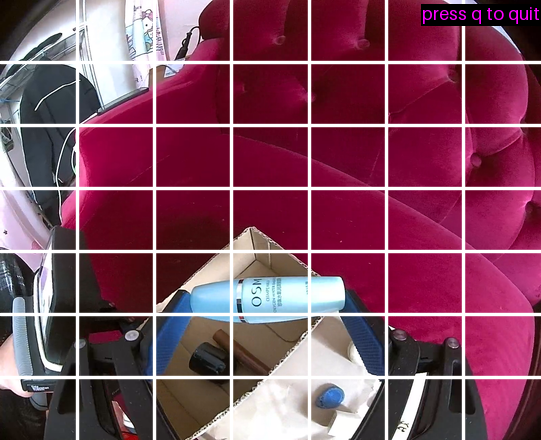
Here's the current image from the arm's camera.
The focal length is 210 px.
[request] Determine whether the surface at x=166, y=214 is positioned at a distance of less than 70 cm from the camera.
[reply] yes
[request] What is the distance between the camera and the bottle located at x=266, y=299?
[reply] 10.0 cm
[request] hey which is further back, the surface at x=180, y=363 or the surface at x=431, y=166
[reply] the surface at x=431, y=166
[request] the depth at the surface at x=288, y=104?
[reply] 39.3 cm
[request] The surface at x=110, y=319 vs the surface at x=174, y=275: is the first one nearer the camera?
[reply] yes
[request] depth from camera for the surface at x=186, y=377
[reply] 18.0 cm
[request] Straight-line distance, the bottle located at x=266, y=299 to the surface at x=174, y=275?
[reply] 21.1 cm
